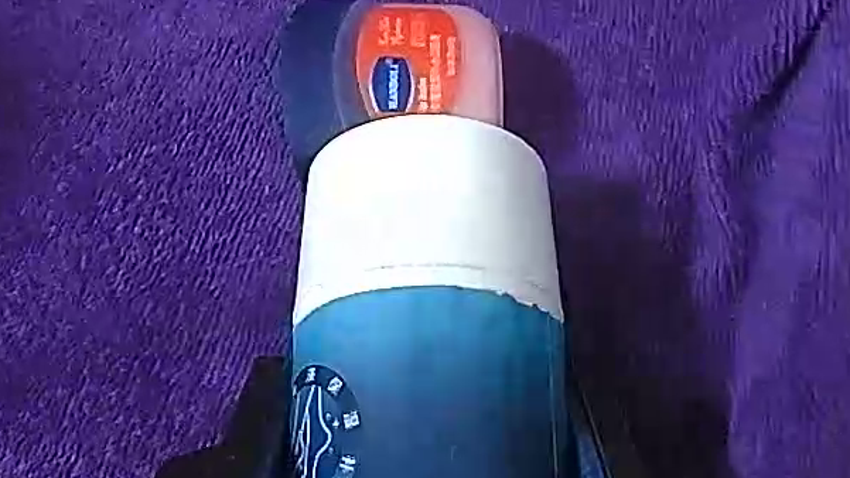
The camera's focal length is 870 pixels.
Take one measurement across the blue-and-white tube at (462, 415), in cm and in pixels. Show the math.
Physical span ~ 3.2 cm
Opposite edges: (290, 415), (566, 415)
Span in the image = 566 - 290 = 276 px
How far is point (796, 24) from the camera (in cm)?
12.6
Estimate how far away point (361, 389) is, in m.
0.094
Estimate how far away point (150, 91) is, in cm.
16.5
